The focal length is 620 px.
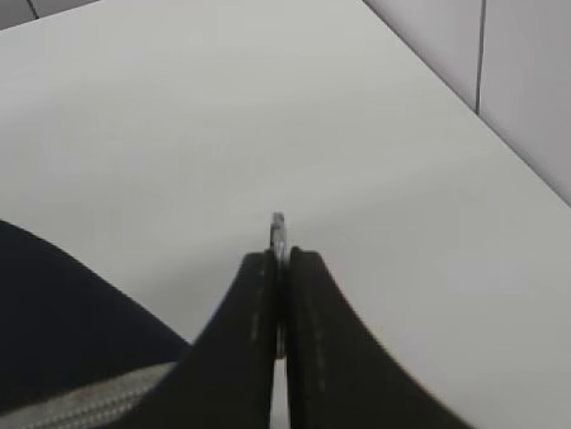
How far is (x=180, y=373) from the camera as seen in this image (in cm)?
8.0

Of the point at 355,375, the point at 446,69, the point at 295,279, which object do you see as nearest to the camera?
the point at 355,375

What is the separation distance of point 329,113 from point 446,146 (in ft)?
0.349

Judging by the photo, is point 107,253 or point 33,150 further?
point 33,150

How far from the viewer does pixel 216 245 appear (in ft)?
1.451

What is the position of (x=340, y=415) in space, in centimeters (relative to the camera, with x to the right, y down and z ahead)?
(0.6, 2.2, 7.1)

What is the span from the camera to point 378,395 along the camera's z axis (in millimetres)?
75

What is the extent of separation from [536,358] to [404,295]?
0.262 ft

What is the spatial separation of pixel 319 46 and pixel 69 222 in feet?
0.956

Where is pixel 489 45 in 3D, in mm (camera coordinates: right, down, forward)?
(151, -125, 454)

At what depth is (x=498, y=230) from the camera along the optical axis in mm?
412

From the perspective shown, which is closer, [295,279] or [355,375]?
[355,375]

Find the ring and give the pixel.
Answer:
(278, 226)

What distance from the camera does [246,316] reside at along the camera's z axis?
0.093 metres

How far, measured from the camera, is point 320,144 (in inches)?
19.78

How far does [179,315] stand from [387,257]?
14.0 centimetres

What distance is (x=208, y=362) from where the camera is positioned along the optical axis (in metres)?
0.082

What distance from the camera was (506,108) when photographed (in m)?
0.461
